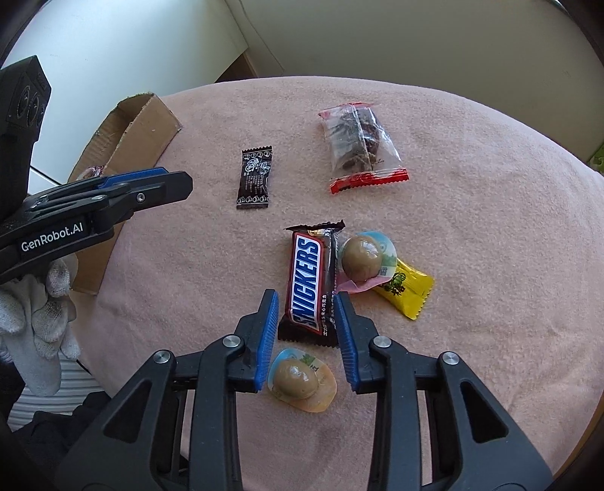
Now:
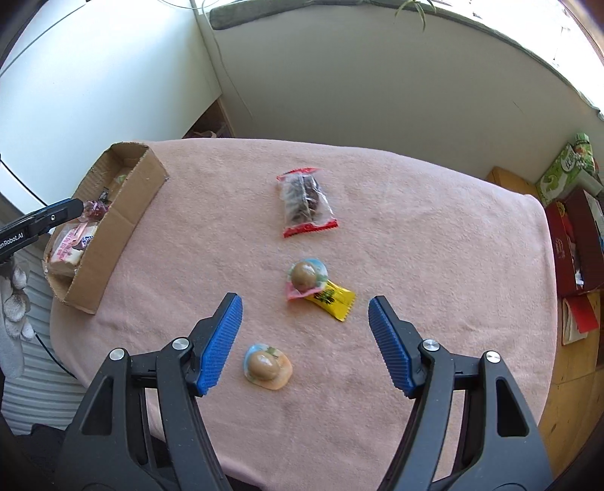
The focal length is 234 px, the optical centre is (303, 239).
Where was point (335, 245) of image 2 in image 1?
[404, 206]
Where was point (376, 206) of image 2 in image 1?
[455, 156]
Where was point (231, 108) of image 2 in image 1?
[259, 62]
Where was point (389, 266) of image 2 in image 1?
[476, 240]
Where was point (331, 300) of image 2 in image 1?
[400, 290]
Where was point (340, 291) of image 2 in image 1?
[413, 276]
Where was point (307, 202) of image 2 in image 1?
[364, 142]
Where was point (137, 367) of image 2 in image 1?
on the gripper
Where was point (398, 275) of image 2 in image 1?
[487, 254]
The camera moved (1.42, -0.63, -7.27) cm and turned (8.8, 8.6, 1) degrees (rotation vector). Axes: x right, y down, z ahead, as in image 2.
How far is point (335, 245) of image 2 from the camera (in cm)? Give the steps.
In image 1: (404, 206)
Lens distortion: too large to triangulate
Depth by eye ≈ 23.1 cm
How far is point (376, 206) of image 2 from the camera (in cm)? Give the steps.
In image 1: (455, 156)
Lens distortion: too large to triangulate
Depth by eye ≈ 24.2 cm
